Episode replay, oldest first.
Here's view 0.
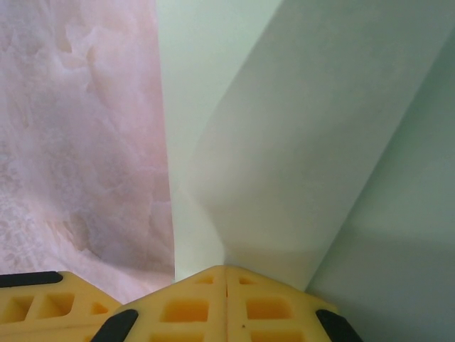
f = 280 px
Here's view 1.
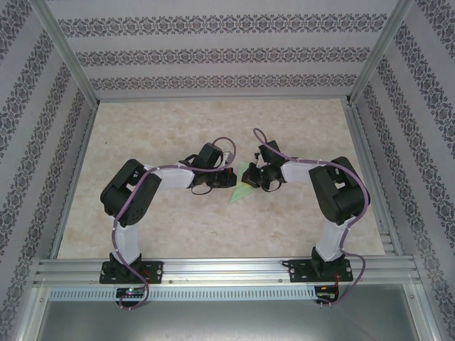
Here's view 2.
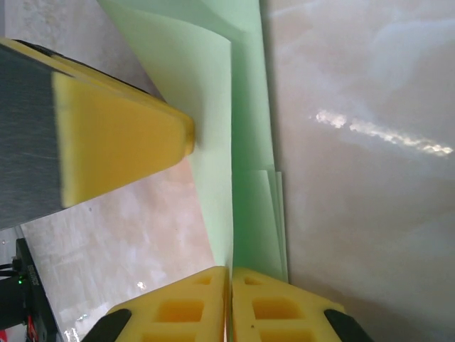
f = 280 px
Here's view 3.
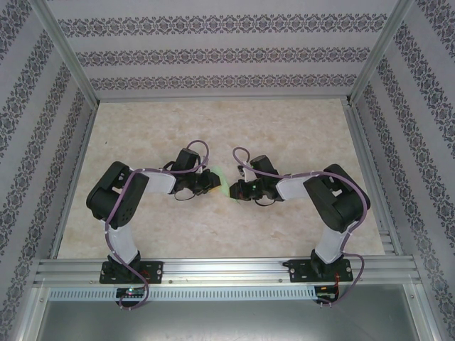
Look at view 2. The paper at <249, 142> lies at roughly 9.0 centimetres from the camera.
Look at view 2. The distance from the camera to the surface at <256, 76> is 8.6 centimetres.
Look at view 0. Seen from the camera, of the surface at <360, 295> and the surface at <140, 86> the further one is the surface at <140, 86>.
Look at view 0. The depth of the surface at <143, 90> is 9.1 centimetres.
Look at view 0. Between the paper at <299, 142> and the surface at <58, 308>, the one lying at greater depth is the surface at <58, 308>.
